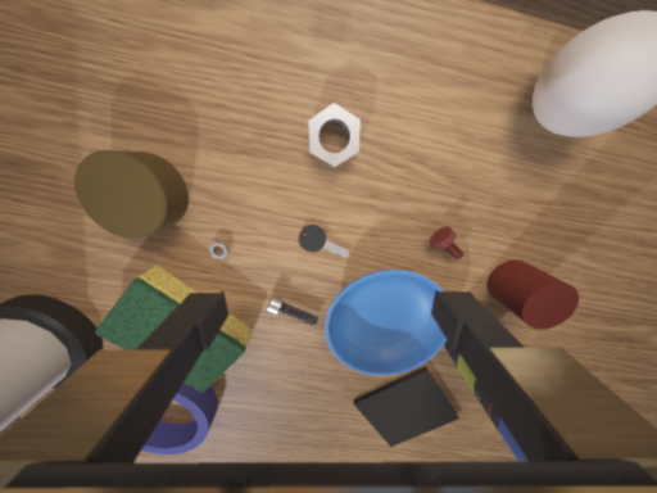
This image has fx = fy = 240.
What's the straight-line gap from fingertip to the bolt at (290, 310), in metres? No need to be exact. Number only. 0.10
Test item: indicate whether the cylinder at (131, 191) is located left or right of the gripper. left
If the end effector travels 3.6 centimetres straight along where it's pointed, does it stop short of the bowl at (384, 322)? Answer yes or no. yes
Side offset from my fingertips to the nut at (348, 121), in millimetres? right: 12
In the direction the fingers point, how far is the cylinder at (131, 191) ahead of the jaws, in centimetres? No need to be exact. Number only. 5
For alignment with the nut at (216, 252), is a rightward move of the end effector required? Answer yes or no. no
